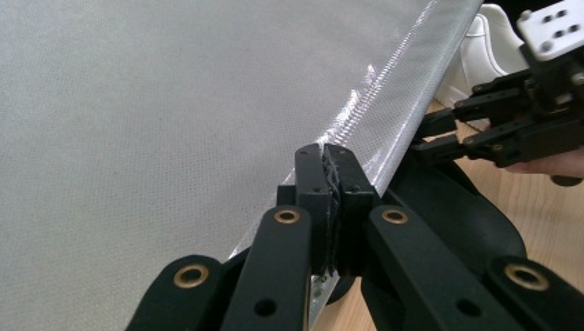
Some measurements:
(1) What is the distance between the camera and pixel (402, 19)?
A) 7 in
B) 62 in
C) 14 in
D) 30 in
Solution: A
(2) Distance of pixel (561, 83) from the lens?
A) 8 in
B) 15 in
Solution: A
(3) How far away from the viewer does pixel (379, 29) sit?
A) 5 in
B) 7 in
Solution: B
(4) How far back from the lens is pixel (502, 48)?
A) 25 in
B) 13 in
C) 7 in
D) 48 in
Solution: B
